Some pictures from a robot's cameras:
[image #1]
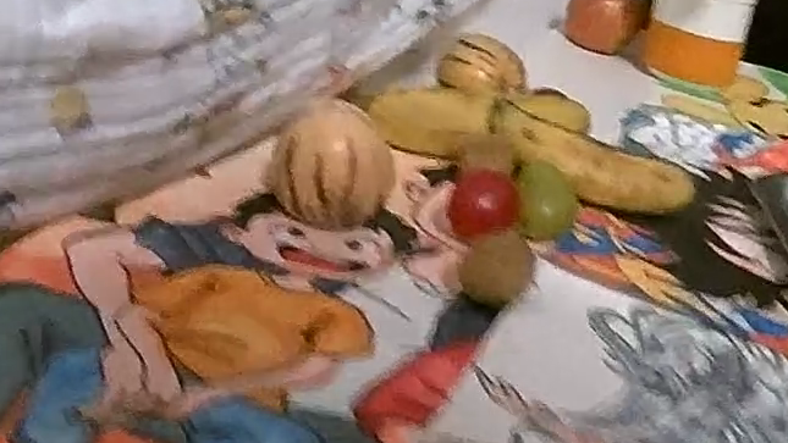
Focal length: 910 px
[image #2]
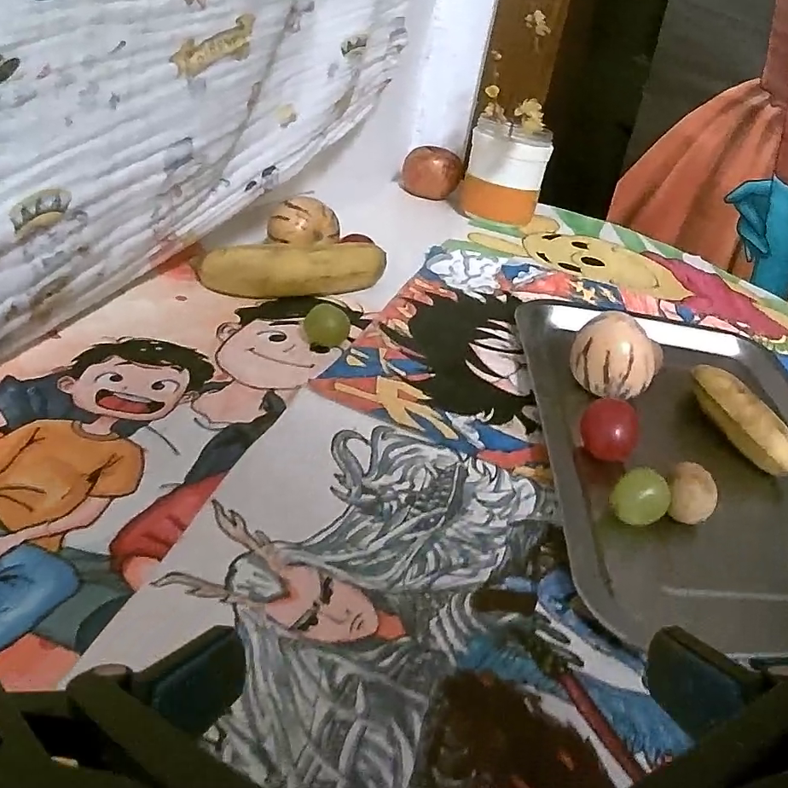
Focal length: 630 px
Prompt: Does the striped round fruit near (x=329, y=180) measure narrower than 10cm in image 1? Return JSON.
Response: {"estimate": true}

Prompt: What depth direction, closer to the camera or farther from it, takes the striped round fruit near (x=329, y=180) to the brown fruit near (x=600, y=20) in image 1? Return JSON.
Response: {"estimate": "farther"}

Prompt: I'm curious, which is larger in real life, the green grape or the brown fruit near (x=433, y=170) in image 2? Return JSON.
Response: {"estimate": "brown fruit"}

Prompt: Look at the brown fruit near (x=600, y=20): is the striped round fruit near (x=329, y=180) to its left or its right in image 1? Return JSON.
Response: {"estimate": "left"}

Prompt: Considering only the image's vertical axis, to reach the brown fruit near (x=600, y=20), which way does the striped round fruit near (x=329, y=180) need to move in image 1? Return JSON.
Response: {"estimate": "up"}

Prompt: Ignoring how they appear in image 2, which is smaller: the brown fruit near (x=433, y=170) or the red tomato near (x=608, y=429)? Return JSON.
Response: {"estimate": "red tomato"}

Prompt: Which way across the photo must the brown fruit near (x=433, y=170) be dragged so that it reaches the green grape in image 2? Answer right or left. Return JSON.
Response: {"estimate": "right"}

